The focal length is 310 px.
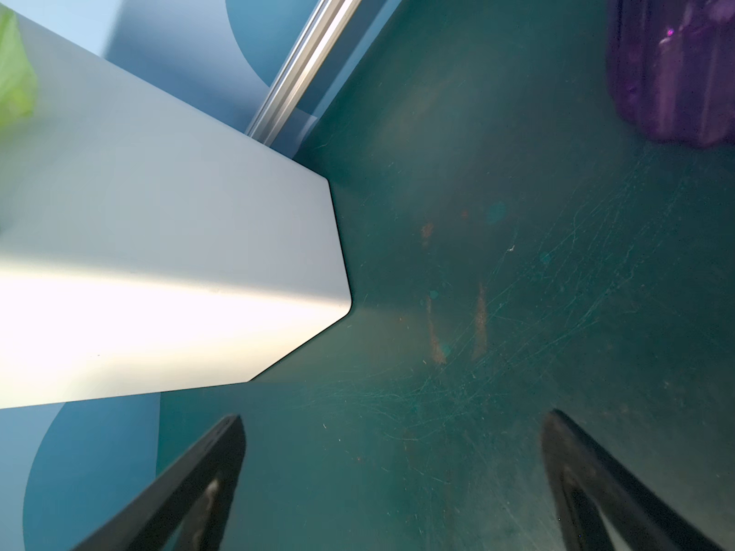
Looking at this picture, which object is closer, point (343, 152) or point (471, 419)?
point (471, 419)

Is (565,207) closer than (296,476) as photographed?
Yes

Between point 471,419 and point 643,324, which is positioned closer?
point 643,324

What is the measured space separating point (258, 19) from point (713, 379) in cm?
51.2

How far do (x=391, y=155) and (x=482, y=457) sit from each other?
289mm

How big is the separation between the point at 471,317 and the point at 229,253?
0.683 feet

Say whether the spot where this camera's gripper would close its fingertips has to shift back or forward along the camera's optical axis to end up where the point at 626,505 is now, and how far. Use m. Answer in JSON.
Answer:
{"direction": "back", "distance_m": 0.036}

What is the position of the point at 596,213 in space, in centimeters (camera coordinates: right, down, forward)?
(15.4, -3.9, 19.9)

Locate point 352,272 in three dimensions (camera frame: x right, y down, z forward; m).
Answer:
(-0.017, -0.004, 0.367)

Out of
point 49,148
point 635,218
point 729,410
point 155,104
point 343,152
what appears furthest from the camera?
point 343,152

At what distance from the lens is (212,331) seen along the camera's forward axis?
0.978ft

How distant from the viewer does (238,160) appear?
321 millimetres

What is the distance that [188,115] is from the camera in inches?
11.71

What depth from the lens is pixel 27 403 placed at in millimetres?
328

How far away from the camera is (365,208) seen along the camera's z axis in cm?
36.9

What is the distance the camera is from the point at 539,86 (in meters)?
0.238

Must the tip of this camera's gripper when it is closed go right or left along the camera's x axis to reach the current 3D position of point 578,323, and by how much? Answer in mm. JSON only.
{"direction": "right", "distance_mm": 135}

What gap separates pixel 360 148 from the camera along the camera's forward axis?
1.298ft

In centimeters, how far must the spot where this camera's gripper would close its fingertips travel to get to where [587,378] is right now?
16.4

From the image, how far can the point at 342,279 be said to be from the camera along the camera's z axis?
359mm

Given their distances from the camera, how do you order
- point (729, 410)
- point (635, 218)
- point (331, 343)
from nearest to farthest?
point (729, 410), point (635, 218), point (331, 343)

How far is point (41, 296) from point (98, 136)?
11.2cm

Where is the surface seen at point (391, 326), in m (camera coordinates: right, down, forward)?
(0.025, 0.047, 0.312)

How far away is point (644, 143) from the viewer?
18.5cm

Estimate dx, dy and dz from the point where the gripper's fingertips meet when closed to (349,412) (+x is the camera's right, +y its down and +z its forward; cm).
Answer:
(-2.2, 8.9, 23.8)

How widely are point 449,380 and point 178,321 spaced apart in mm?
227
